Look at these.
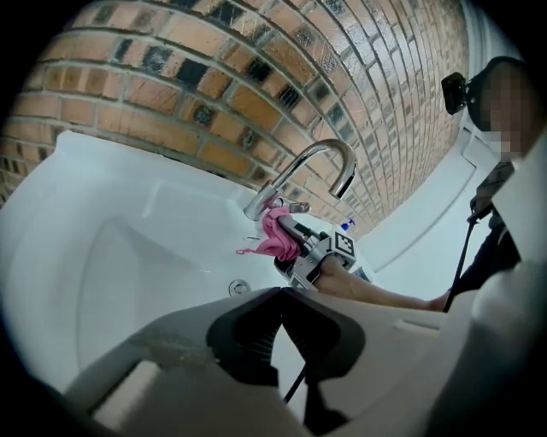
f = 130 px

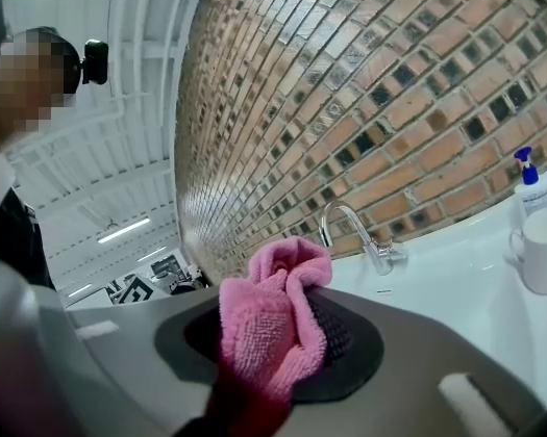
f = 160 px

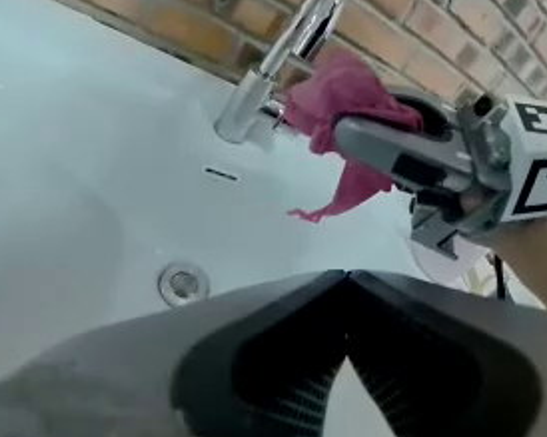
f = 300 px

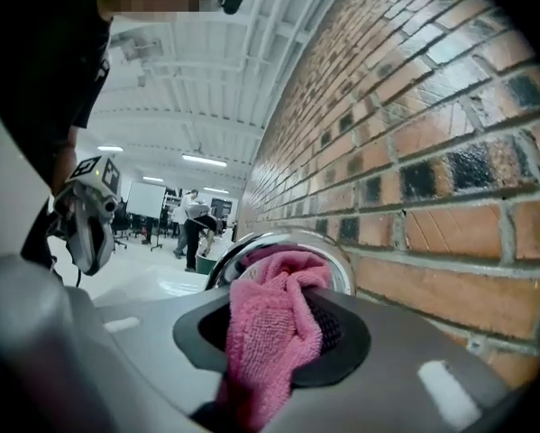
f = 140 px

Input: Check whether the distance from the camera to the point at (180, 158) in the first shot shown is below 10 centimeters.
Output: no
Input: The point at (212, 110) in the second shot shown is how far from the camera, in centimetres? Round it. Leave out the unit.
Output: 73
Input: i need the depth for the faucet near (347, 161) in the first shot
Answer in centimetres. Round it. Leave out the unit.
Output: 16
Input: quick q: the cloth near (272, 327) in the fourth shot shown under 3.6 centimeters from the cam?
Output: no
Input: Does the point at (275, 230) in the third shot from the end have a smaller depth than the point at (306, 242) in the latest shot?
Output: no
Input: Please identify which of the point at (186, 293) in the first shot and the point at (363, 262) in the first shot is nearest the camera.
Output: point at (186, 293) in the first shot
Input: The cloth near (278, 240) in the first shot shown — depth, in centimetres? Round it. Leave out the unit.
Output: 26
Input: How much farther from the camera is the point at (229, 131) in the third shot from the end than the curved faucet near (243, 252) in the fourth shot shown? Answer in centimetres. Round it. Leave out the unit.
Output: 60
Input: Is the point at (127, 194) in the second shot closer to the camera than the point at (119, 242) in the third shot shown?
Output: no
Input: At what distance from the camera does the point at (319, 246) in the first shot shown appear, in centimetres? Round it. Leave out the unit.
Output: 23
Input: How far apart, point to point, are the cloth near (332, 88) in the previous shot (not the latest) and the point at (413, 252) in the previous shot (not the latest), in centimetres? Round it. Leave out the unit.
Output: 36
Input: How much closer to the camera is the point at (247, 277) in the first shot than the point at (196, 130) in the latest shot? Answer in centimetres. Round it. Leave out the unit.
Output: 215
